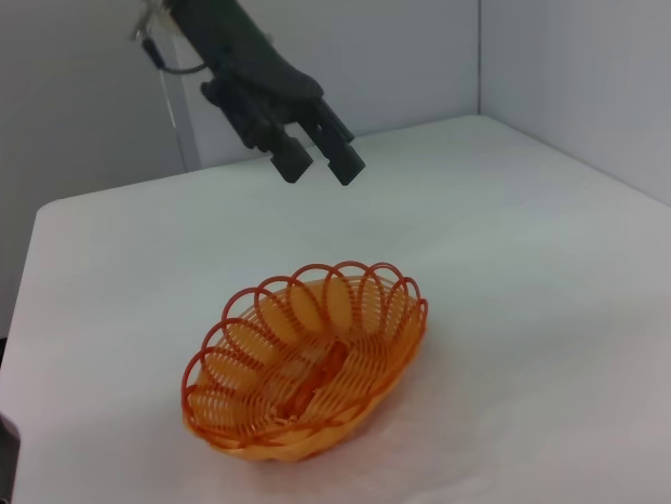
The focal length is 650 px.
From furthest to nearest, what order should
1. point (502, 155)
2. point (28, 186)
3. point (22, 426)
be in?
point (28, 186), point (502, 155), point (22, 426)

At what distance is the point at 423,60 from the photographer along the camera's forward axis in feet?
2.852

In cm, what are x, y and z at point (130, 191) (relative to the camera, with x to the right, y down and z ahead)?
(-25.1, -7.3, 80.6)

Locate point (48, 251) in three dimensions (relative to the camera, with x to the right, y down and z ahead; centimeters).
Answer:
(-29.5, -0.1, 67.8)

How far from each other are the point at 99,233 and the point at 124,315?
0.189 m

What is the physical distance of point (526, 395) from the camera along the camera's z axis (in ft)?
1.335

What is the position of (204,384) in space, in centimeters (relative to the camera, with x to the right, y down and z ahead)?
(-8.4, 8.5, 42.0)

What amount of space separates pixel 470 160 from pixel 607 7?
211 mm

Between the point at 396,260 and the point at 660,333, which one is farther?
the point at 396,260

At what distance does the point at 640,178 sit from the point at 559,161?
0.355 ft

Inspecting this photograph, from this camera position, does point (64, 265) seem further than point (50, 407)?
Yes

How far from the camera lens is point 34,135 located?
1.054m

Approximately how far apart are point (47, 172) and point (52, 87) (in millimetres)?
141

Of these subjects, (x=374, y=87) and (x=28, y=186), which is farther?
(x=28, y=186)

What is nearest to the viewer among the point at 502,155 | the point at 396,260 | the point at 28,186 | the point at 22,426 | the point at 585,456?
the point at 585,456

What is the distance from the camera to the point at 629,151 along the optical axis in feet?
2.119

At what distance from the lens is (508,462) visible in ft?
1.186

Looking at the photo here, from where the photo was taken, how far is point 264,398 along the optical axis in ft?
1.414

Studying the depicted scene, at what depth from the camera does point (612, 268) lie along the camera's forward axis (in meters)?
0.522

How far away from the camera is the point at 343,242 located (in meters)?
0.618

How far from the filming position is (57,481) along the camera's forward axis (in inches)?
15.37

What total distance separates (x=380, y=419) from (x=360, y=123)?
553 millimetres

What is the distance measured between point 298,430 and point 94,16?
2.870 ft
